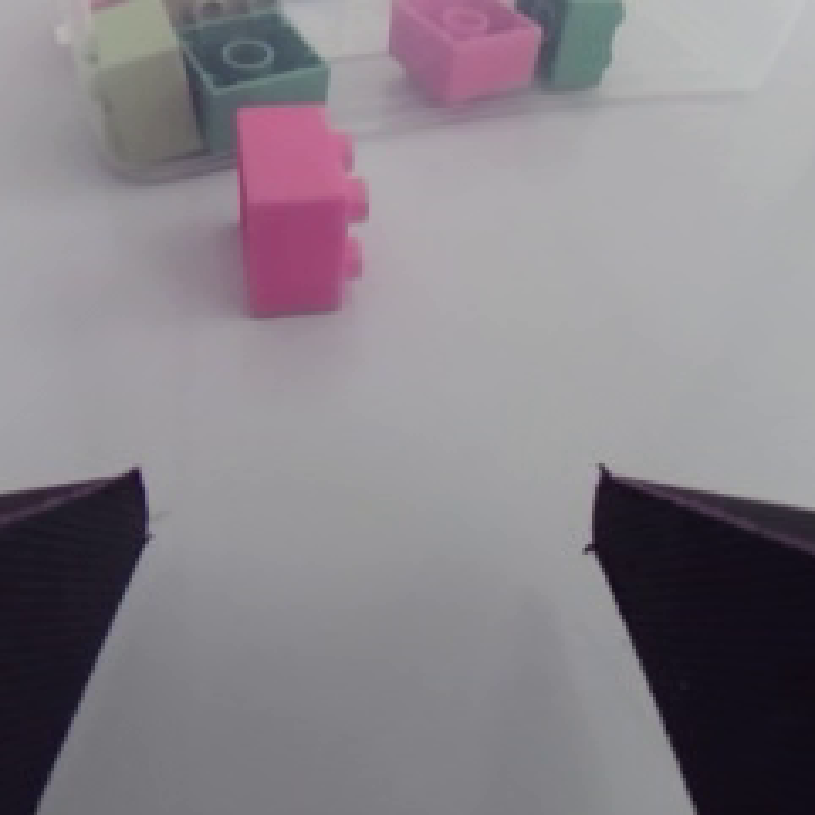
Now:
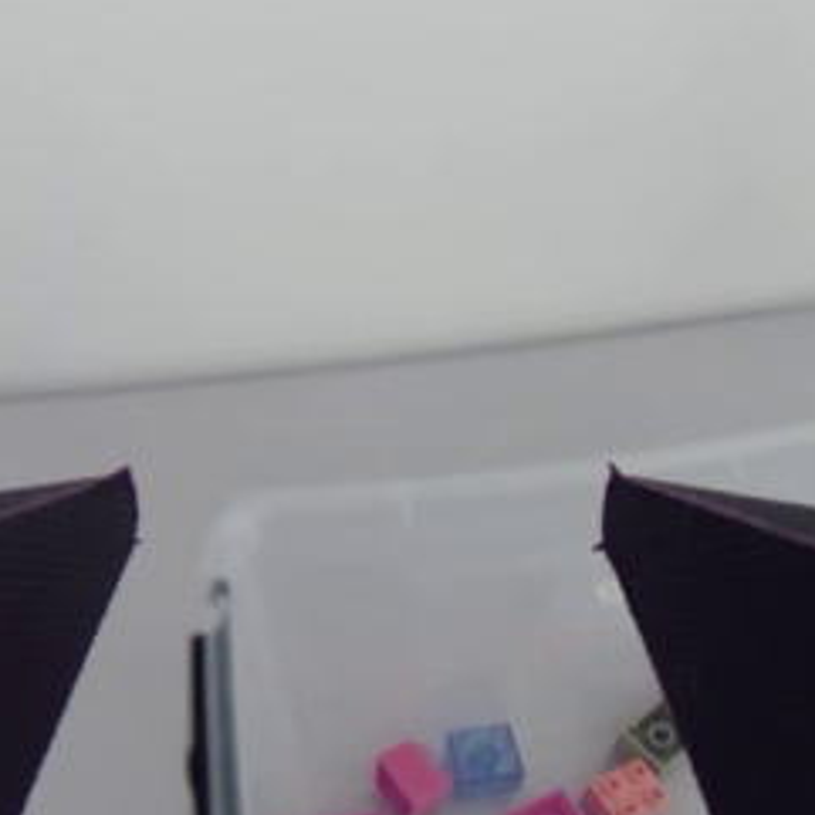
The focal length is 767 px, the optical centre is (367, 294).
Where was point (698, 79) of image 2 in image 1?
out of view
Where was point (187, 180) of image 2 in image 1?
out of view
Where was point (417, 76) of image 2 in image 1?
out of view
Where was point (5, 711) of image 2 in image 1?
on the gripper
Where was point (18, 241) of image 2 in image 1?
out of view
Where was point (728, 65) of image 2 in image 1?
out of view
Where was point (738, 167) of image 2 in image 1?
out of view
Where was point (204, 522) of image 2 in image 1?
out of view
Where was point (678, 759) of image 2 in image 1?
out of view
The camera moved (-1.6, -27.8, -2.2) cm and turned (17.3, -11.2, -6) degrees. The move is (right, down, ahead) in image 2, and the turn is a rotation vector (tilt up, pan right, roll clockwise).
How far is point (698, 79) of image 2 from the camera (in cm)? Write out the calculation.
Same point in image 1: out of view, so can't triangulate
Depth by eye ≈ 59.2 cm
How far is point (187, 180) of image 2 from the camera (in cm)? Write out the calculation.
Same point in image 1: out of view, so can't triangulate
Depth by eye ≈ 53.6 cm
